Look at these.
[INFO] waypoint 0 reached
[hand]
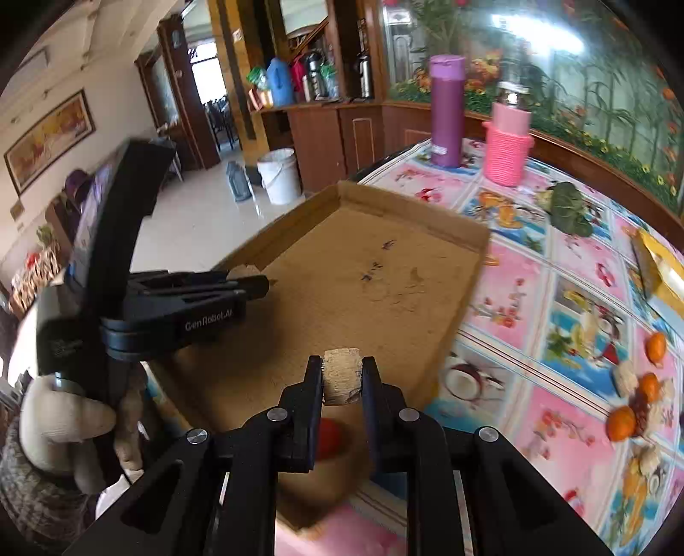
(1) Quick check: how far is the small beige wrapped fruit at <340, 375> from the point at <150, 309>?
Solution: ~9.1 centimetres
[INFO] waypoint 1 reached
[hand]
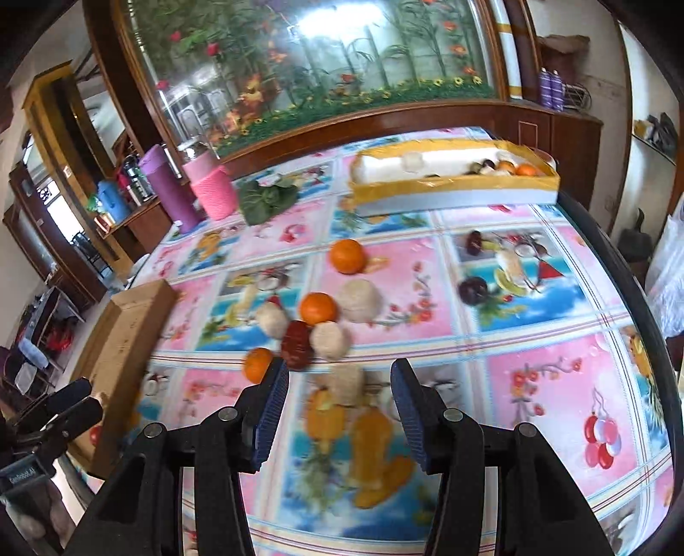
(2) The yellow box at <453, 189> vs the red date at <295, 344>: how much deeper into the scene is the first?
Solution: ~7.0 centimetres
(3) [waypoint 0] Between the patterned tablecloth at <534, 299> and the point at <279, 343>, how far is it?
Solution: ~24.9 centimetres
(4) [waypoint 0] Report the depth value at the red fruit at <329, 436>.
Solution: ~14.1 centimetres
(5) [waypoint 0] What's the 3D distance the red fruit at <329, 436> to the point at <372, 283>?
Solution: ~14.6 centimetres
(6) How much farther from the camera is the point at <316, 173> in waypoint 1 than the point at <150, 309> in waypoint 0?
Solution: 39.6 centimetres
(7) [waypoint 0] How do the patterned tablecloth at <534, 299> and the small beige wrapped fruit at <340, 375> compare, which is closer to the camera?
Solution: The small beige wrapped fruit
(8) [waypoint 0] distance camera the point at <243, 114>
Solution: ~168.8 centimetres
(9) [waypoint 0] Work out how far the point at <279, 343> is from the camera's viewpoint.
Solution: ~21.4 centimetres
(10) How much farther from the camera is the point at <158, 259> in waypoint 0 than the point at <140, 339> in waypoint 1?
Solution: 145.9 centimetres
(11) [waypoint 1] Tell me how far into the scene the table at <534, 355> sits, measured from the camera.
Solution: ~15.6 centimetres
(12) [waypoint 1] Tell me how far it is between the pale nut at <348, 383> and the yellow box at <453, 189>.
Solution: ~25.0 centimetres
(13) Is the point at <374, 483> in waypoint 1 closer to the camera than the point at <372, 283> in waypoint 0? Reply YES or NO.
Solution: YES
